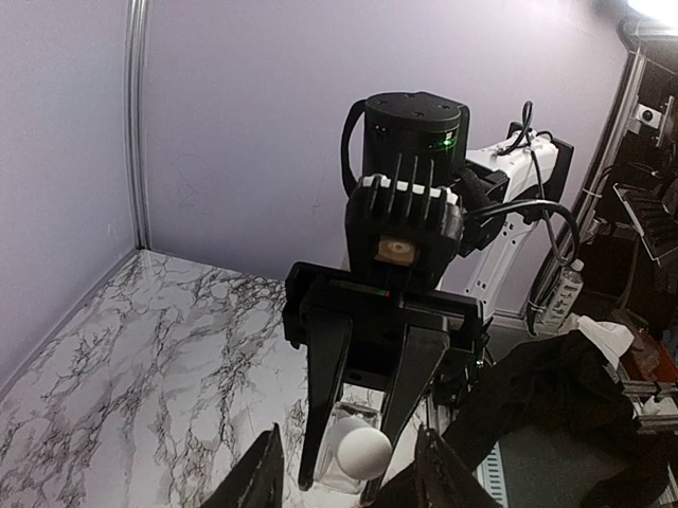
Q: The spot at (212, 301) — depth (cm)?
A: 70.1 centimetres
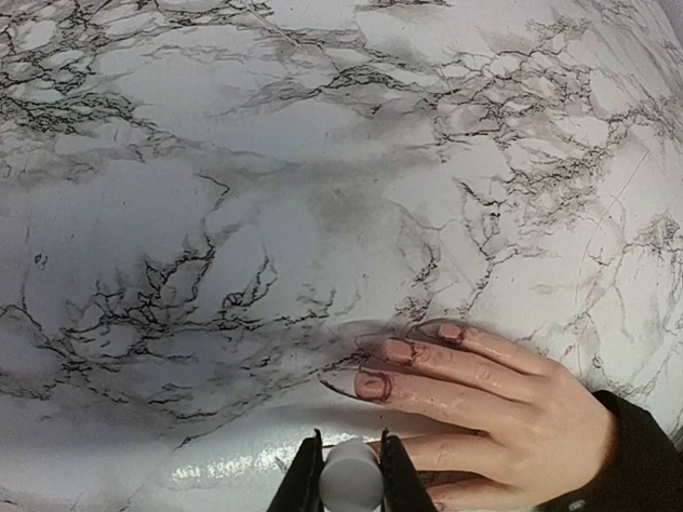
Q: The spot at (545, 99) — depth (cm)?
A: 21.2 centimetres
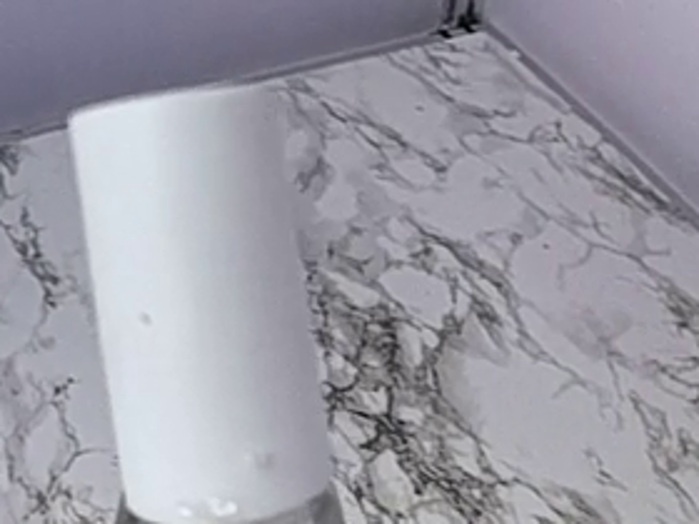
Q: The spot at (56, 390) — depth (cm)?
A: 49.6 centimetres
